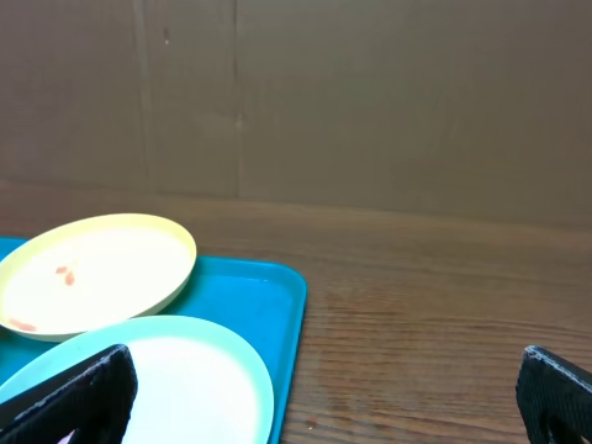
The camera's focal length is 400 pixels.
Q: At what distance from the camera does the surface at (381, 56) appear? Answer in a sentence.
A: The distance from the camera to the surface at (381, 56) is 53.6 cm.
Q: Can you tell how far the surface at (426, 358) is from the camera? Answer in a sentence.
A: Along the camera's viewing axis, the surface at (426, 358) is 34.2 cm out.
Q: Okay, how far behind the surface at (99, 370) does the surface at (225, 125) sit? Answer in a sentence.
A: From the viewpoint, the surface at (225, 125) is farther than the surface at (99, 370) by approximately 52.8 cm.
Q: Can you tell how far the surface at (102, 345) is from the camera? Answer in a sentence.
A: From the viewpoint of this photo, the surface at (102, 345) is 33.1 cm away.
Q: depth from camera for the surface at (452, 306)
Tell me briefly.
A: The surface at (452, 306) is at a depth of 40.7 cm.
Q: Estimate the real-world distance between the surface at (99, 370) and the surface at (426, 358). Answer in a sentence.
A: The surface at (99, 370) and the surface at (426, 358) sit about 31.4 cm from each other.
